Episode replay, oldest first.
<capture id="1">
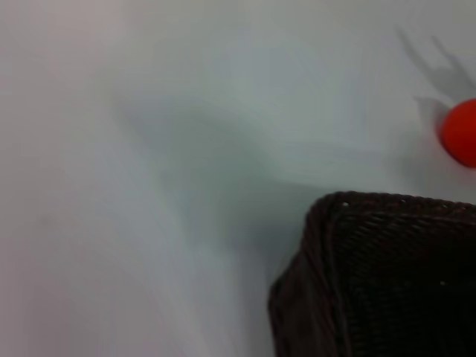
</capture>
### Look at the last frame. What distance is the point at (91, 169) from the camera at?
about 0.317 metres

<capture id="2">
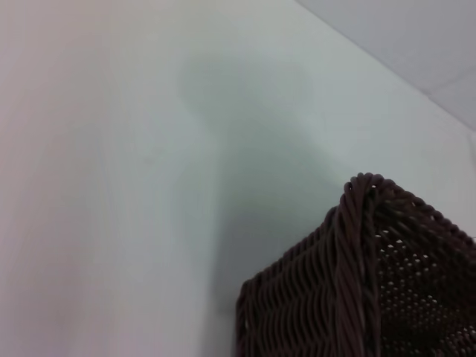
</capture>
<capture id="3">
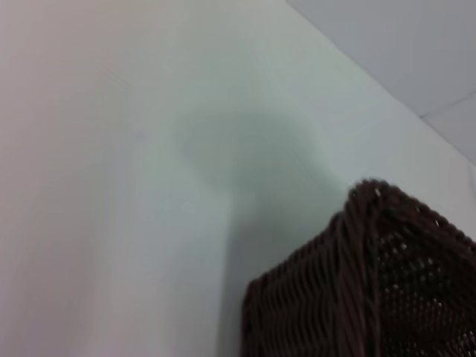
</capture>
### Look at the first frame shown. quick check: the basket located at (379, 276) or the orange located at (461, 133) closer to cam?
the basket

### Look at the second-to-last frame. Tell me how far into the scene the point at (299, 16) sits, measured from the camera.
about 0.422 metres

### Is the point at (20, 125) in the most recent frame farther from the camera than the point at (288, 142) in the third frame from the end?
no

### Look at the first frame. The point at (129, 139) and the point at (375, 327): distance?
about 0.230 metres

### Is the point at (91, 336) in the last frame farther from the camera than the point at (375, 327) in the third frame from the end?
no

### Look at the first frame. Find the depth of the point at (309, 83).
about 0.449 metres

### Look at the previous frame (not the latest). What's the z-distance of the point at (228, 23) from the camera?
about 0.352 metres

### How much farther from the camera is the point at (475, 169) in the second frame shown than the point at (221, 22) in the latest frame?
0.206 metres

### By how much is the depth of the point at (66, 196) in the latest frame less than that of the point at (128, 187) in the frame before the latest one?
0.034 metres

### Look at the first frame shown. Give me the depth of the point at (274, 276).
about 0.328 metres

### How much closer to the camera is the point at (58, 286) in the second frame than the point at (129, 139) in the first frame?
0.132 metres

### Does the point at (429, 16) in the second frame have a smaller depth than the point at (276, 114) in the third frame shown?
no

